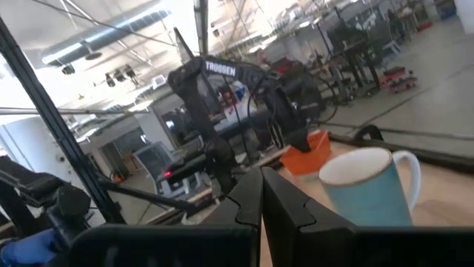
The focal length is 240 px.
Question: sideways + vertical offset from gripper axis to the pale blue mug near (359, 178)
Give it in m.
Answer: 0.130 m to the right, 0.089 m down

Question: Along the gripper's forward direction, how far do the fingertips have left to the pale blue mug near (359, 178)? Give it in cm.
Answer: Around 14.9 cm

